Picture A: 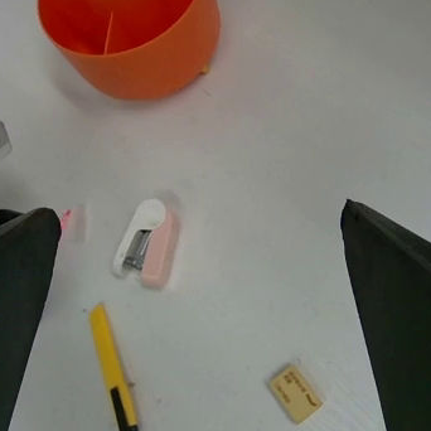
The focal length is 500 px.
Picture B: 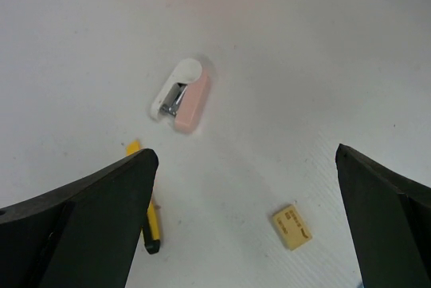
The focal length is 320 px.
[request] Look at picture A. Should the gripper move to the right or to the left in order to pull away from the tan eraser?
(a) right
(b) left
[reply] (b) left
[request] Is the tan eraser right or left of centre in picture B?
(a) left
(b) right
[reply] (b) right
